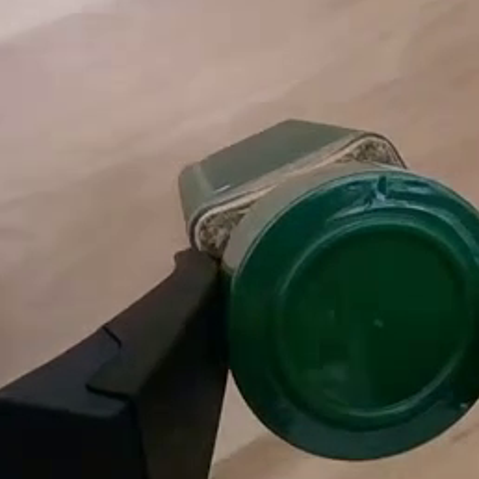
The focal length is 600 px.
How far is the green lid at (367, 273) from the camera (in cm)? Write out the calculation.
Physical size: about 4.5 cm
Endpoints: (367, 166), (367, 457)
Size in the image = 457 - 166 = 291 px
Distance from the camera = focal length * physical size / size in the image = 600 * 4.5 / 291 = 9.3 cm
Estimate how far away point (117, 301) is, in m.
0.29
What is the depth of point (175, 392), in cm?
7.1
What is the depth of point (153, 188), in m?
0.30
